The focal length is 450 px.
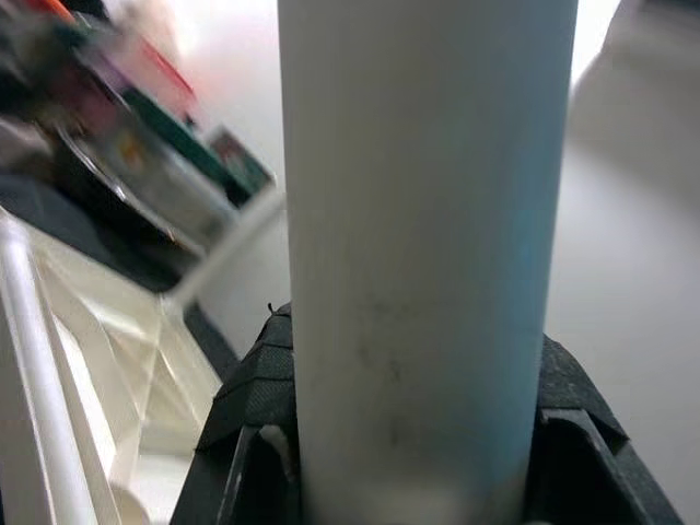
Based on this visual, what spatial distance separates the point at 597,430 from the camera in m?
0.06

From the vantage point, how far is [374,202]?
5.4cm

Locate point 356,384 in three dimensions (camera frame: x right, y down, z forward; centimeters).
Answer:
(0.0, 1.6, 5.8)

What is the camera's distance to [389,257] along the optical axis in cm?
5.5

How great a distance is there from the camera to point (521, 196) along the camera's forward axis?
0.06m

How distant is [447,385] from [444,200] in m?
0.02

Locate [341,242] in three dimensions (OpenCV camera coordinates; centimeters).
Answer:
(-0.2, -0.2, 5.7)

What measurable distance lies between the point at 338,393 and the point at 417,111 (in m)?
0.04

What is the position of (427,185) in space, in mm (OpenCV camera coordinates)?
(9, -9, 52)

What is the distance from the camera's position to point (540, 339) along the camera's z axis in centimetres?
6.3

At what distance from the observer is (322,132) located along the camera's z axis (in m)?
0.06

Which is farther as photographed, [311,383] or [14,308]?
[14,308]

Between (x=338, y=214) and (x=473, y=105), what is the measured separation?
20mm

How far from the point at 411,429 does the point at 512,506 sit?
2.0 centimetres

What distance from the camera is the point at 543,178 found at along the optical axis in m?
0.06

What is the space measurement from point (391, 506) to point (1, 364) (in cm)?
46.9

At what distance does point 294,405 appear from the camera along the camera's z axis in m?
0.07

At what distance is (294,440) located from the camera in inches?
2.48

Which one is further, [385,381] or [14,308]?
[14,308]
